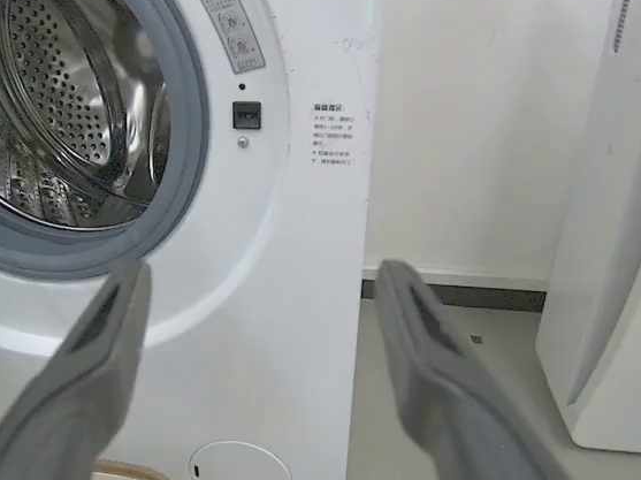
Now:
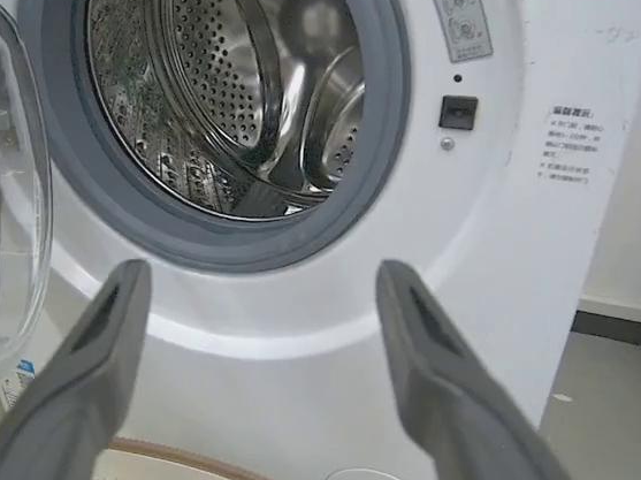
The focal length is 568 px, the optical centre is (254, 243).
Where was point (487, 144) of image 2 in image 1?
[274, 140]
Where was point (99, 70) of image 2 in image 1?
out of view
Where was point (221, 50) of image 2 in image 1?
[63, 73]
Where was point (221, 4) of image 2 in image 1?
[57, 30]
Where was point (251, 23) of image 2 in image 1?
[88, 47]
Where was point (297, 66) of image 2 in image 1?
[136, 85]
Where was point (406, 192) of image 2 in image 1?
[218, 187]
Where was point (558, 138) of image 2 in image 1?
[322, 130]
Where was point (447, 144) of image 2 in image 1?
[242, 142]
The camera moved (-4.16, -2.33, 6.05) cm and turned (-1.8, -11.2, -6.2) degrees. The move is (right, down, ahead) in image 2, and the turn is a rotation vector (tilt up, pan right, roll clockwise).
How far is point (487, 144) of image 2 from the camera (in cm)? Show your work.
Same point in image 1: (274, 140)
Lens distortion: small
Without the rotation = (274, 140) rotated by (1.8, 11.2, 6.2) degrees = (400, 127)
Parallax in x = 400 - 487 = -87 px
Pixels from centre = 400 - 254 = 146 px
Depth = (focal length * move right - pixels from centre * move ahead) / parallax = (568 * (-4.16) - 146 * 6.05) / (-87) = (-2362.88 - 883.3) / (-87) = -3246.18 / (-87) = 37.3 cm
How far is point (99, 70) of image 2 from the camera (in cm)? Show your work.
Same point in image 1: out of view, so can't triangulate
Estimated depth: about 57.7 cm
